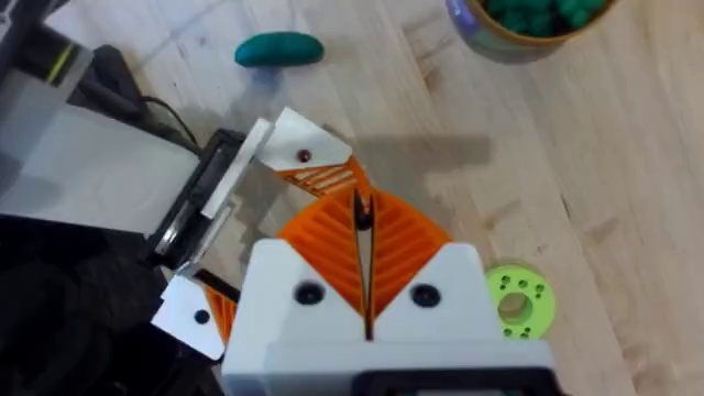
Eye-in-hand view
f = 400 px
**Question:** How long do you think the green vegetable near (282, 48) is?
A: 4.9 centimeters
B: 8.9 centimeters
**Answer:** B: 8.9 centimeters

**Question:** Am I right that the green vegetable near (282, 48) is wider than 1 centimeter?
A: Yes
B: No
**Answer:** A: Yes

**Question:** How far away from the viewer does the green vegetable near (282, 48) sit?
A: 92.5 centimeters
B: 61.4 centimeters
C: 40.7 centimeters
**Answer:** C: 40.7 centimeters

